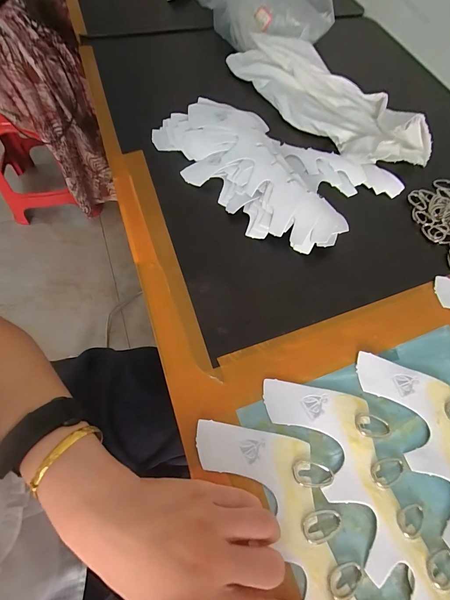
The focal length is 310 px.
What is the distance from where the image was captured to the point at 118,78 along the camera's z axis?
68.3 cm

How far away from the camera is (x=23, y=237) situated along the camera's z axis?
1132 mm

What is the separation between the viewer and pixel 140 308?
106.3 cm

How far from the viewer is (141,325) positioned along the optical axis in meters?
1.052

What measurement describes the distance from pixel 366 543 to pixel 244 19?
0.739m

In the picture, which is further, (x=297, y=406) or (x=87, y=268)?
(x=87, y=268)

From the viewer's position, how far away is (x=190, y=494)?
21.9 cm

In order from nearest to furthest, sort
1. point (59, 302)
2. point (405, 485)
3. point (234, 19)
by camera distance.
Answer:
point (405, 485), point (234, 19), point (59, 302)

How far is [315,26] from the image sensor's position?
507 millimetres

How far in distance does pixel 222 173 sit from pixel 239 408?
0.938 ft

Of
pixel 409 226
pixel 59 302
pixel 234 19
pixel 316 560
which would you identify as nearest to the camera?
pixel 316 560

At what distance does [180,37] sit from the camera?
1.839 ft

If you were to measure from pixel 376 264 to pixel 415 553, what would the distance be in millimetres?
268

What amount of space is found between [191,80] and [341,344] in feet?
2.426

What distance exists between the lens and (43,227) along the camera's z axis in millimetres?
1161

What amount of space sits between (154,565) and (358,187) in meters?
0.445

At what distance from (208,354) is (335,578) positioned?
0.194 m

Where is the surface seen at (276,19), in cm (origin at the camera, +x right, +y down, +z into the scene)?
(8.3, -45.2, 49.4)

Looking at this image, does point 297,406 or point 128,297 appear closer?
point 297,406

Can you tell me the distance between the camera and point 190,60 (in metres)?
0.655

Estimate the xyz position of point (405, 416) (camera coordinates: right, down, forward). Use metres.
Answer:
(0.167, 0.108, 0.284)

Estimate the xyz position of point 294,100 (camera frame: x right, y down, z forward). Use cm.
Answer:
(10.6, -30.5, 46.9)

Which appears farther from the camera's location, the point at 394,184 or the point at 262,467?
the point at 394,184
